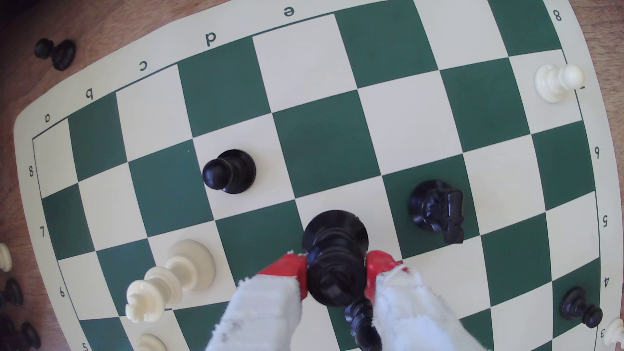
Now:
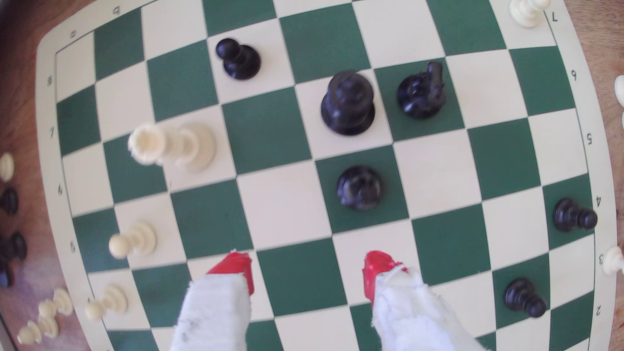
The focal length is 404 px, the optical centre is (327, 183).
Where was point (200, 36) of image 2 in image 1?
[184, 135]
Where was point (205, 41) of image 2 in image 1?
[191, 141]
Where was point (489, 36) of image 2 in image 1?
[512, 121]
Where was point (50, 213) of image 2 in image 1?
[55, 307]
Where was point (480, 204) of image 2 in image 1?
[488, 309]
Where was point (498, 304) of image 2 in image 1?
out of view
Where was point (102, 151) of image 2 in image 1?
[97, 260]
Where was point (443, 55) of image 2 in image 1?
[460, 151]
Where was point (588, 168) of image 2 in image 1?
[600, 252]
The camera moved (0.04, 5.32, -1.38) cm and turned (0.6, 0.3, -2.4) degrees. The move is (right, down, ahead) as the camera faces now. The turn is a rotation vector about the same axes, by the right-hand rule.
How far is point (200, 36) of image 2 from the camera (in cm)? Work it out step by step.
In image 1: (184, 135)
Lens distortion: too large to triangulate
Estimated depth ≈ 18.1 cm
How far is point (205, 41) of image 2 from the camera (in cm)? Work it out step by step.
In image 1: (191, 141)
Lens distortion: too large to triangulate
Estimated depth ≈ 18.2 cm
